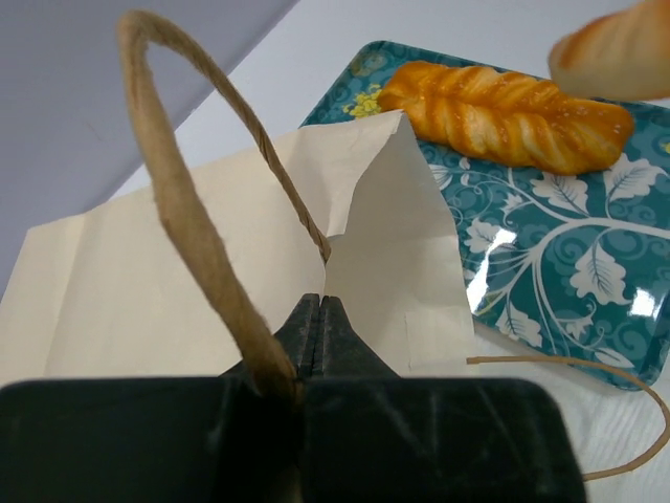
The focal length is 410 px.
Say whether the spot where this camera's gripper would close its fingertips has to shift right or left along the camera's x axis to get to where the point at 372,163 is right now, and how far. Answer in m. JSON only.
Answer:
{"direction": "right", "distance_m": 0.021}

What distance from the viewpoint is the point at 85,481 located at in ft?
0.098

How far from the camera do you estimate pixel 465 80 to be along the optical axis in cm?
40.3

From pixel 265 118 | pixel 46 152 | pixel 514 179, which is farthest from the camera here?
pixel 265 118

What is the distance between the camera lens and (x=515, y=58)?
45.2cm

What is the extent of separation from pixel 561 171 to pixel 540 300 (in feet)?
0.395

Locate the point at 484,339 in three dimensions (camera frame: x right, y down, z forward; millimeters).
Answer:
(116, 65, 325)

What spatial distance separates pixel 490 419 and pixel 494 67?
481mm

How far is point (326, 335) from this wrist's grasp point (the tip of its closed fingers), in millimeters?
48

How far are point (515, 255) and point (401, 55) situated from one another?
11.15 inches

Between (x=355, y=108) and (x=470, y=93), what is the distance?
128 millimetres

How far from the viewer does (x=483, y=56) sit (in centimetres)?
46.3

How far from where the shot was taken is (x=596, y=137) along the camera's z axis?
0.345 meters

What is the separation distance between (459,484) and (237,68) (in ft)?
1.952

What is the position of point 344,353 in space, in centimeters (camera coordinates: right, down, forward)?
(0.2, 2.1, 9.1)

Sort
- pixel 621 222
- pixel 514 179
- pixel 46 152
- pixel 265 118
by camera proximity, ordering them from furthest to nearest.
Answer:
pixel 265 118, pixel 46 152, pixel 514 179, pixel 621 222

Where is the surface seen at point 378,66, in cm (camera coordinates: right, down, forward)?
(4.8, -22.8, 48.7)

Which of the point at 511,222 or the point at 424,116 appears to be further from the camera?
the point at 424,116

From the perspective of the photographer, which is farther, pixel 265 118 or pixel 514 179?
pixel 265 118

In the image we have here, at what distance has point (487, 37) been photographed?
18.72 inches

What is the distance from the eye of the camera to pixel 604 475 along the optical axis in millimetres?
272

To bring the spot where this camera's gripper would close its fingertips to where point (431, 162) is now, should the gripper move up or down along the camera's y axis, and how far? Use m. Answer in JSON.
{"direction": "up", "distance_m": 0.110}

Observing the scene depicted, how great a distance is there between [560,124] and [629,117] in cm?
5.8

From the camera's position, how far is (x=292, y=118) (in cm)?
47.9

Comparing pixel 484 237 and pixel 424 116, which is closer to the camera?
pixel 484 237

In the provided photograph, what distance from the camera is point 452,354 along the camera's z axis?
0.959 feet

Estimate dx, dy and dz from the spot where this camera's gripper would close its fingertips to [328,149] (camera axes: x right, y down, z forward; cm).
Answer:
(0.1, -7.0, 5.5)
